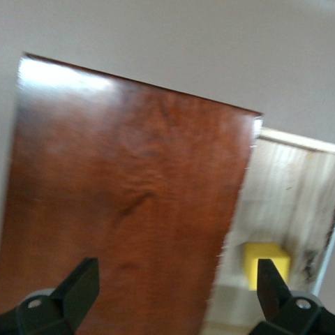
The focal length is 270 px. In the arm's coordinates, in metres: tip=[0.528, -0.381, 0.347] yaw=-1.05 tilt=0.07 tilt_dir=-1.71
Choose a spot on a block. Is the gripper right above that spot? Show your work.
Block: at (273, 253)
Going straight down, the gripper lands at: (179, 209)
Error right in the picture: about 0.134 m
Error up in the picture: about -0.087 m
Picture right, in the arm's axes = (cos(yaw), sin(yaw)) = (cos(-1.05), sin(-1.05)) = (0.498, -0.867)
Picture up, in the arm's axes = (-sin(yaw), cos(yaw)) = (0.867, 0.498)
Move = error right * picture right + error up * picture up = 0.134 * (0.498, -0.867) + (-0.087) * (0.867, 0.498) = (-0.009, -0.160) m
Goal = tip + move = (0.528, -0.381) + (-0.009, -0.160) = (0.519, -0.541) m
Length of the move = sqrt((-0.009)^2 + (-0.160)^2) = 0.160 m
Lined up (within 0.02 m)? 0.160 >= 0.02, so no
